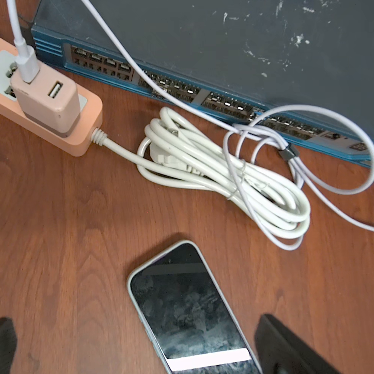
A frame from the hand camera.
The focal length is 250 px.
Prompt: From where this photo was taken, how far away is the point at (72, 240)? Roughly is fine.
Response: Roughly 0.21 meters.

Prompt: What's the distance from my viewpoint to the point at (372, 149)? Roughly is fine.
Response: Roughly 0.22 meters.

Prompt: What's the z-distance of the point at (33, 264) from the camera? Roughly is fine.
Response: Roughly 0.20 meters.

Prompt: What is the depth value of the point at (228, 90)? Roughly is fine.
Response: Roughly 0.24 meters.

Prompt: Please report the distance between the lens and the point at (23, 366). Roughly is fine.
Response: Roughly 0.19 meters.

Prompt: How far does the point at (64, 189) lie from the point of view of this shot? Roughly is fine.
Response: Roughly 0.22 meters.

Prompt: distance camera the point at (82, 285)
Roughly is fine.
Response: Roughly 0.21 meters.

